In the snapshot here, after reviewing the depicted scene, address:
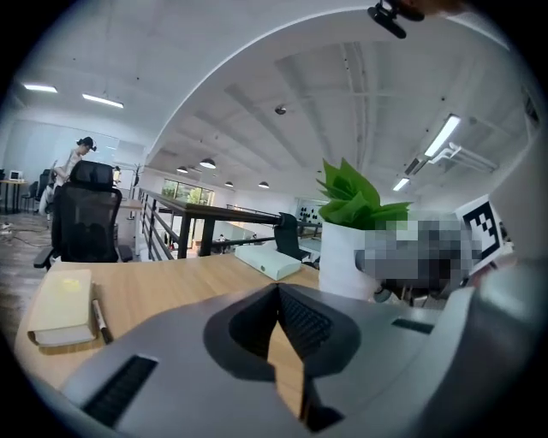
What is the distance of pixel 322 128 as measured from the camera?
116.52 inches

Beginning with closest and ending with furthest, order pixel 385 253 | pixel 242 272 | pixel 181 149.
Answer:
pixel 385 253 → pixel 242 272 → pixel 181 149

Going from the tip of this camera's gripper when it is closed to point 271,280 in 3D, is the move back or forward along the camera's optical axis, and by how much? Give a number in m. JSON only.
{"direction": "forward", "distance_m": 0.440}

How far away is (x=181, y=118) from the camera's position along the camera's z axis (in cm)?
133.6

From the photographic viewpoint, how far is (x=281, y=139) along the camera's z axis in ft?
12.967

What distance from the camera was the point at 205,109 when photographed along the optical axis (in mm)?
2715

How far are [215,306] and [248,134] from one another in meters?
5.036

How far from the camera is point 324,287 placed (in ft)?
0.497

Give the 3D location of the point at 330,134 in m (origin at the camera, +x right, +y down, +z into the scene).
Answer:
(1.590, -2.459, 3.113)

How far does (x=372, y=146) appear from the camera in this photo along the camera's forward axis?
9.096ft

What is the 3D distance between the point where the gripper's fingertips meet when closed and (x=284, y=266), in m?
0.497

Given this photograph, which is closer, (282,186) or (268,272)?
(268,272)

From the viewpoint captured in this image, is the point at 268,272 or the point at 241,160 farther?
the point at 241,160

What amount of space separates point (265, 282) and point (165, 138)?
3285 mm

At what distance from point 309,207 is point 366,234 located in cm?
672.8

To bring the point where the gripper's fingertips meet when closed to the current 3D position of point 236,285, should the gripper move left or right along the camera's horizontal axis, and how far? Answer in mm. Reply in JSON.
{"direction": "left", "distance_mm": 151}

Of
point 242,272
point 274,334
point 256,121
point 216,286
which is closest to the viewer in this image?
point 274,334

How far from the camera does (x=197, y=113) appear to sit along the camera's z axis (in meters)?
2.828

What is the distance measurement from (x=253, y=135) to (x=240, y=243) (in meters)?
4.363

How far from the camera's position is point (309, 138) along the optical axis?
360.0cm

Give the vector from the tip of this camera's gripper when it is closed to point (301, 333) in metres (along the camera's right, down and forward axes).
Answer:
(0.010, 0.021, -0.042)

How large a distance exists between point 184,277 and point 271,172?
6695 millimetres

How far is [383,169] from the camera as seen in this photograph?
11.954ft

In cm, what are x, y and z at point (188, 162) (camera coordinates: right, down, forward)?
(-427.8, -294.7, 545.4)

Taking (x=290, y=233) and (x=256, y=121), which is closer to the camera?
(x=290, y=233)

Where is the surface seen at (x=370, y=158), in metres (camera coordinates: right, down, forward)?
(3.089, -2.002, 3.355)

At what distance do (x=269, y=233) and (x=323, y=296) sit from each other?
6646 millimetres
